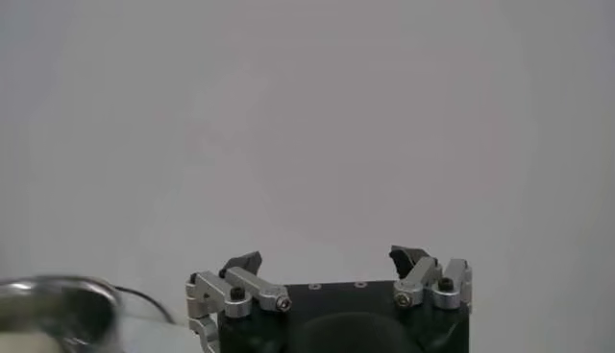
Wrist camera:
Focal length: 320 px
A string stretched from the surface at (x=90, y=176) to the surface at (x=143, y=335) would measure 33.7 centimetres.
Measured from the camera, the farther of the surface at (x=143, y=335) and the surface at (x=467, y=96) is the surface at (x=143, y=335).
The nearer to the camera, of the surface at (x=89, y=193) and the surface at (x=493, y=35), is the surface at (x=493, y=35).
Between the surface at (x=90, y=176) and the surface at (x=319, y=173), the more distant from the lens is the surface at (x=90, y=176).
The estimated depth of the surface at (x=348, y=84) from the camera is 46.2 centimetres.
